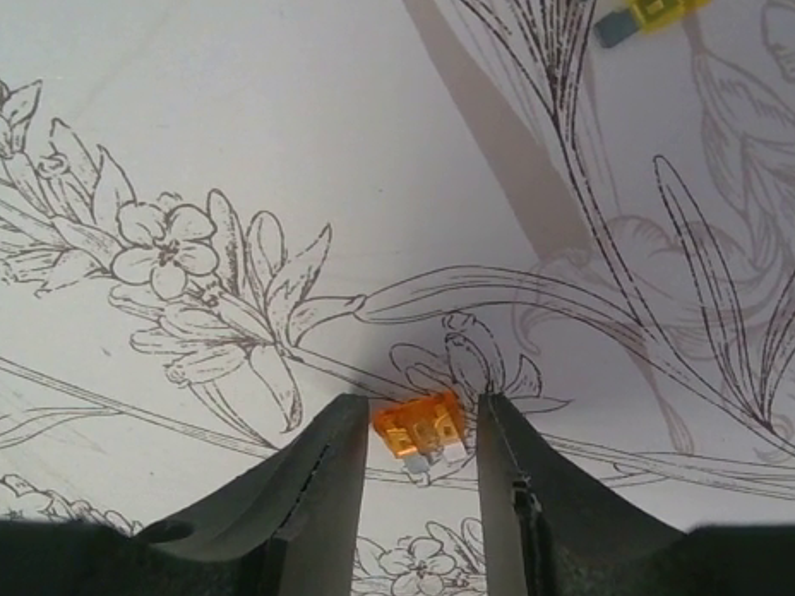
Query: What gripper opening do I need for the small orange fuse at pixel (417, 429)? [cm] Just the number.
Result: 1.8
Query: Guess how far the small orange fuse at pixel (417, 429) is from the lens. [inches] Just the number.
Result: 5.8
